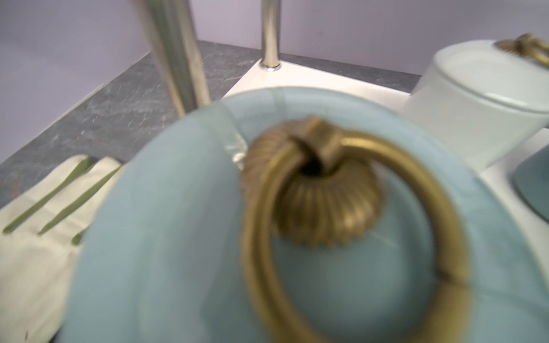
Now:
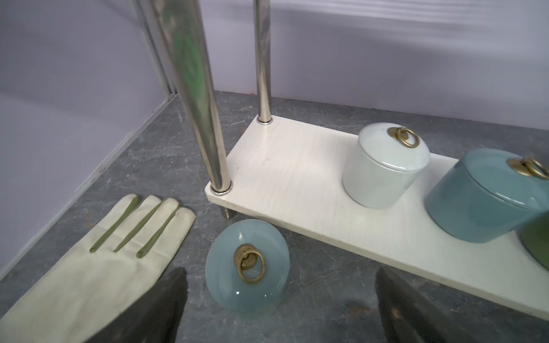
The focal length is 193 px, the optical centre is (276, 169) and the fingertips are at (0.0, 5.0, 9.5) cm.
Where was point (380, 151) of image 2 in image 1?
[482, 76]
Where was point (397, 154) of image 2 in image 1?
[521, 80]
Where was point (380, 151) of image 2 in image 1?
[482, 77]
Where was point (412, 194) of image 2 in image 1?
[495, 168]
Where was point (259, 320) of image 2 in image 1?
out of view
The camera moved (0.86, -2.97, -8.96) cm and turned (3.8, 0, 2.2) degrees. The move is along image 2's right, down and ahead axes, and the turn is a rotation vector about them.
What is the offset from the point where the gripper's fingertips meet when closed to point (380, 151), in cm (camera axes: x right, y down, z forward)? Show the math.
Same point in image 1: (482, 76)
Lens distortion: small
Corrected for the turn = (482, 76) rotated by (-3.8, 0, -2.2) degrees = (472, 84)
Parallax in x = 472 - 380 = 92 px
Pixels from centre = 472 - 276 = 196 px
Depth = (focal length × move right - pixels from centre × move ahead) / parallax = (193 × 0.86 - 196 × (-8.96)) / 92 = (165.98 - (-1756.16)) / 92 = 1922.14 / 92 = 20.9 cm
Right of the camera ≈ 11.1 cm
Down from the camera ≈ -1.8 cm
Offset = (right, down, depth) - fingertips = (11.1, -1.8, 20.9) - (0.0, 5.0, 9.5) = (11.1, -6.8, 11.4) cm
Is that point where the fingertips would close? no
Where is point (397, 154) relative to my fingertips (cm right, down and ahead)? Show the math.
Same point in image 1: (521, 80)
Lens distortion: small
Corrected for the turn = (521, 80) rotated by (-3.8, 0, -2.2) degrees = (511, 86)
Parallax in x = 511 - 397 = 114 px
Pixels from centre = 511 - 276 = 235 px
Depth = (focal length × move right - pixels from centre × move ahead) / parallax = (193 × 0.86 - 235 × (-8.96)) / 114 = (165.98 - (-2105.6)) / 114 = 2271.58 / 114 = 19.9 cm
Right of the camera = (x - centre x) × depth / focal length = (397 - 276) × 19.9 / 193 = 12.5 cm
Down from the camera = (y - centre y) × depth / focal length = (154 - 169) × 19.9 / 193 = -1.5 cm
Offset = (right, down, depth) - fingertips = (12.5, -1.5, 19.9) - (0.0, 5.0, 9.5) = (12.5, -6.5, 10.4) cm
Is that point where the fingertips would close? no
